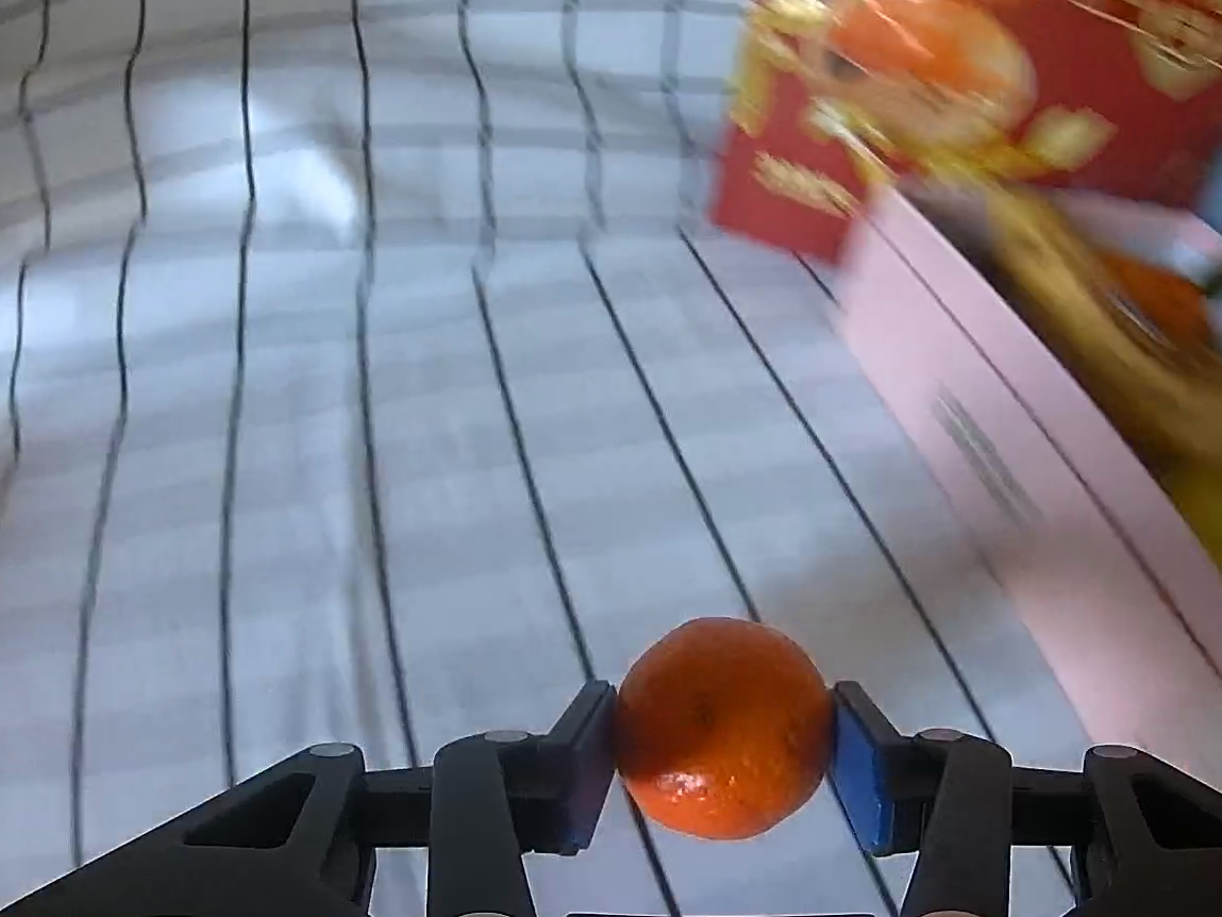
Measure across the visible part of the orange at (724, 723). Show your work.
Actual size ≈ 3.8 cm
Opposite edges: (711, 839), (736, 619)
Apparent size = √((736 − 711)² + (839 − 619)²) = 221 px
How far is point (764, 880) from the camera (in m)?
0.164
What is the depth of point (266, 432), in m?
0.228
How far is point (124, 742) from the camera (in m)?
0.153
